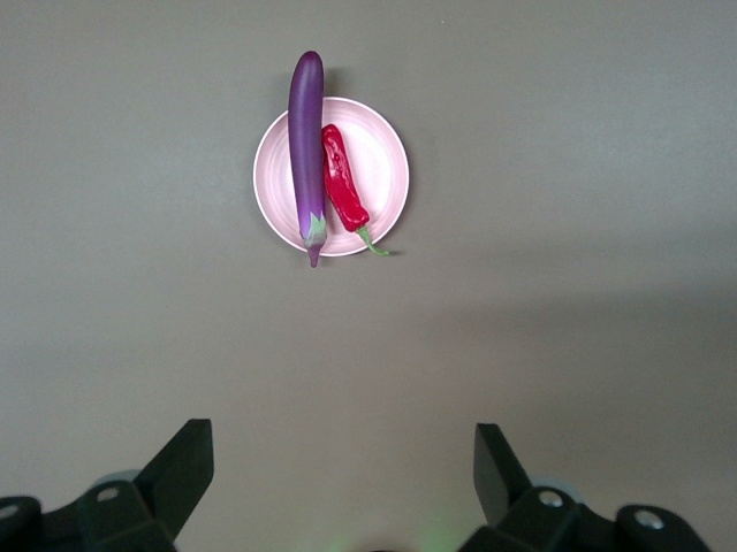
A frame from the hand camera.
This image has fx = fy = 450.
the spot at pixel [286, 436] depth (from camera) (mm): 653
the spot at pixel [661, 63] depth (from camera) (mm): 556
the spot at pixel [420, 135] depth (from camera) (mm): 578
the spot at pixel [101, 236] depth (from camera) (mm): 611
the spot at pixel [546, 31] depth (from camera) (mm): 553
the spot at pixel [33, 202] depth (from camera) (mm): 606
